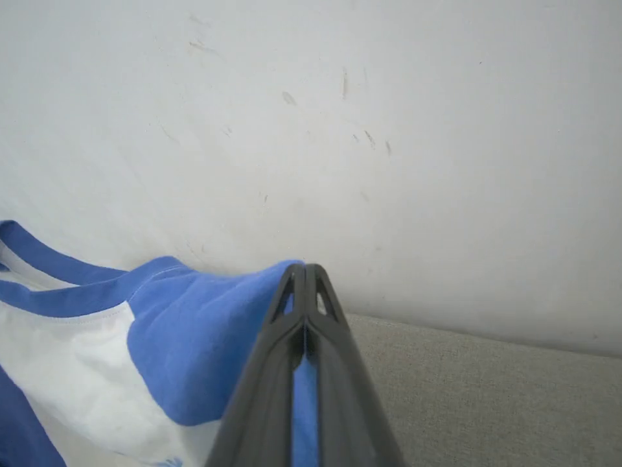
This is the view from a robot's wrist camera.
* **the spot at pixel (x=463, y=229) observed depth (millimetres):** 364
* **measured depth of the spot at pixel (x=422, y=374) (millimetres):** 335
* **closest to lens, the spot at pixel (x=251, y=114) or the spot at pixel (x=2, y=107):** spot at pixel (x=251, y=114)
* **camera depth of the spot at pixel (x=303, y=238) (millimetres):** 479
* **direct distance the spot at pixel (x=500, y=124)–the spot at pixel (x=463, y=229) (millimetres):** 128
